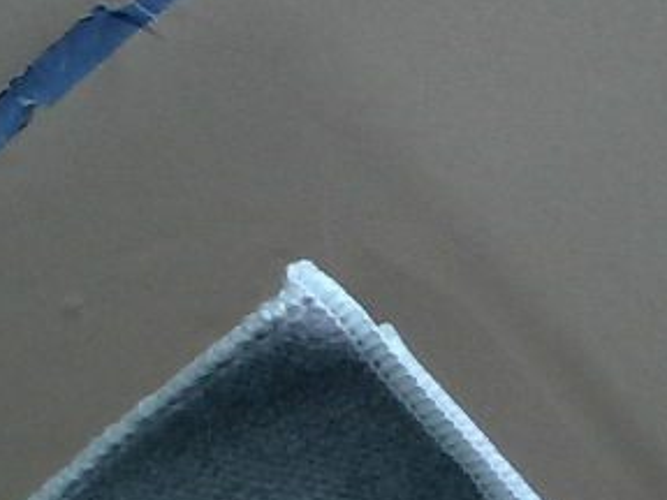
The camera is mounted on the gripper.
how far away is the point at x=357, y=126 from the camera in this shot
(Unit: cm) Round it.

Around 22 centimeters

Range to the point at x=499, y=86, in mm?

Around 219 millimeters

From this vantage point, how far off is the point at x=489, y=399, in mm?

Around 222 millimeters

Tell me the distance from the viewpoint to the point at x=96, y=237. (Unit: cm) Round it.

Around 23 centimeters

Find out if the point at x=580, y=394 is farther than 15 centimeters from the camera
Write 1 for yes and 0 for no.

1

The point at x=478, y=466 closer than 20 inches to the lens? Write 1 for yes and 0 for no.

1

